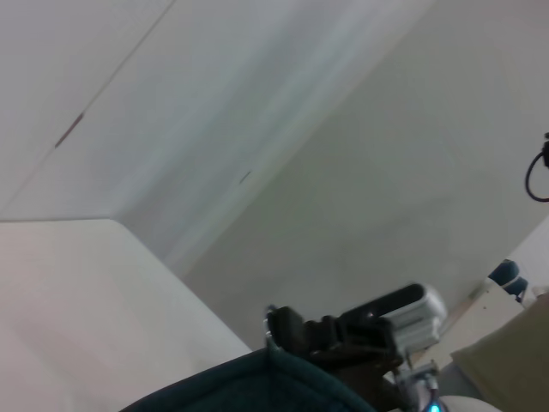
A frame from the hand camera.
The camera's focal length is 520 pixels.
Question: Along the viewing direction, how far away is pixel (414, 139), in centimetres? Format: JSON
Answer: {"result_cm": 151.4}

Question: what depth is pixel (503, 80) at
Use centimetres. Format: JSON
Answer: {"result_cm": 148.4}

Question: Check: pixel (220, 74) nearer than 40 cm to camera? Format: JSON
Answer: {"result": false}

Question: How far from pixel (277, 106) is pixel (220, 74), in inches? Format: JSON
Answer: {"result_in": 13.4}

